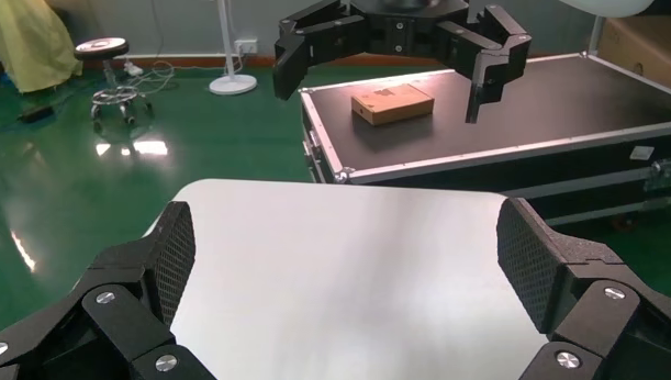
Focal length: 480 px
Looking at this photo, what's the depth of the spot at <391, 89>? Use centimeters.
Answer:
176.4 cm
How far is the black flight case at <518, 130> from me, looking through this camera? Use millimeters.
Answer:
1567 mm
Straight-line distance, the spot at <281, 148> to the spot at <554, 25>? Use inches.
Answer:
81.5 in
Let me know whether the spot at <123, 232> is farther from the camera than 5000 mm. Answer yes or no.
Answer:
no
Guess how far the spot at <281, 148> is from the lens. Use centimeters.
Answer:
262.1 cm
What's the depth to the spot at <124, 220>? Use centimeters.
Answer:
201.7 cm
